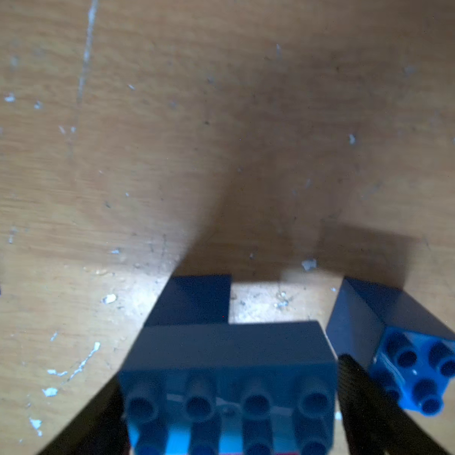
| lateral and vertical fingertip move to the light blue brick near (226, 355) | 0.2 cm left, 2.9 cm up |
